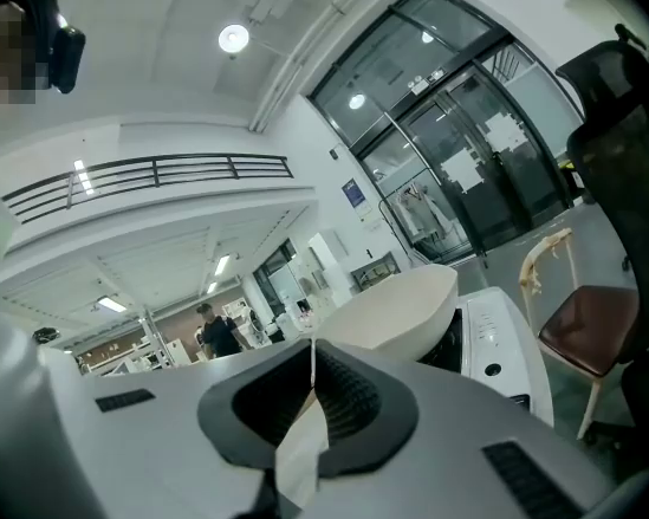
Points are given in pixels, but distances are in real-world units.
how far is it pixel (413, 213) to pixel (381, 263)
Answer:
approx 3.0 feet
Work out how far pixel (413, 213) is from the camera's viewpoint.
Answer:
I'd estimate 8.0 feet.
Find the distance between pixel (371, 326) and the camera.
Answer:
Depth: 1.4 feet.
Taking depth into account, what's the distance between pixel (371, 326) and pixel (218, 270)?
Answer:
I get 14.6 feet.
